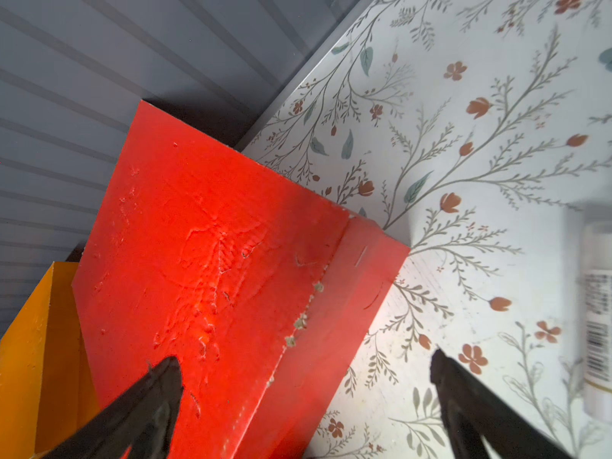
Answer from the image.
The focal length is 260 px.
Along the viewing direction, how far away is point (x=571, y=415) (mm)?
145

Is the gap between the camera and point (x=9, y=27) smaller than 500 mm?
yes

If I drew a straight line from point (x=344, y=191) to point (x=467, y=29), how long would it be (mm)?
165

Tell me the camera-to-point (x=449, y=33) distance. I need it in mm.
222

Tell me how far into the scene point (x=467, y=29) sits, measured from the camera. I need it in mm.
213

